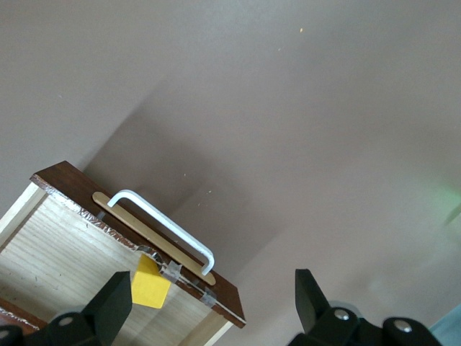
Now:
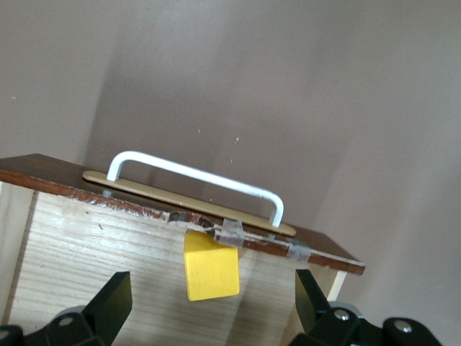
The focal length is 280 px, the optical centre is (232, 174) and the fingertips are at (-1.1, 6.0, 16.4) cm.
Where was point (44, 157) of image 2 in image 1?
[69, 167]
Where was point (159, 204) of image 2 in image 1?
[134, 236]
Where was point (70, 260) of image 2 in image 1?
[55, 239]
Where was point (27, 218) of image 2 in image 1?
[40, 200]
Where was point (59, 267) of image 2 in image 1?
[45, 241]
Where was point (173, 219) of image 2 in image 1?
[139, 249]
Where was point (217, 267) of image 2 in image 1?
[154, 287]
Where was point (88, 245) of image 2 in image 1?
[73, 234]
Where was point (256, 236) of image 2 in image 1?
[186, 279]
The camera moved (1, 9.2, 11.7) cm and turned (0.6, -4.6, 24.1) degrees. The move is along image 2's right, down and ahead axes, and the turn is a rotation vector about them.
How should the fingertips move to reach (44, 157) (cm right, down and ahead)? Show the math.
In image 1: (69, 167)
Lens distortion: small
With the camera's turn undone = (69, 167) rotated by (-0.6, 4.6, -24.1) degrees = (108, 230)
Disparity in y = 230 - 157 = 73 px
Pixels from centre = 230 - 174 = 56 px
Depth = (focal length × move down - pixels from centre × move ahead) / disparity = (280 × 9.2 - 56 × 11.7) / 73 = (2576 - 655.2) / 73 = 1920.8 / 73 = 26.3 cm
Right of the camera ≈ -17.9 cm
Down from the camera ≈ -1.6 cm
From the fingertips = (right, down, depth) - fingertips = (-17.9, -1.6, 26.3) - (-1.1, 6.0, 16.4) = (-16.8, -7.6, 9.9) cm
Between the fingers? no
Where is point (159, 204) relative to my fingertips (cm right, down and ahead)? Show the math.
In image 1: (134, 236)
Lens distortion: small
With the camera's turn undone = (134, 236) rotated by (-0.6, 4.6, -24.1) degrees = (191, 267)
Disparity in y = 267 - 204 = 63 px
Pixels from centre = 267 - 174 = 93 px
Depth = (focal length × move down - pixels from centre × move ahead) / disparity = (280 × 9.2 - 93 × 11.7) / 63 = (2576 - 1088.1) / 63 = 1487.9 / 63 = 23.6 cm
Right of the camera = (x - centre x) × depth / focal length = (159 - 232) × 23.6 / 280 = -6.2 cm
Down from the camera = (y - centre y) × depth / focal length = (204 - 174) × 23.6 / 280 = 2.5 cm
From the fingertips = (right, down, depth) - fingertips = (-6.2, 2.5, 23.6) - (-1.1, 6.0, 16.4) = (-5.1, -3.5, 7.2) cm
Between the fingers? no
